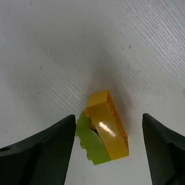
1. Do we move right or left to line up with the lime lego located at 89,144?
Going by the photo, left.
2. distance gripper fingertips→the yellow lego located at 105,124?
Something like 0.3in.
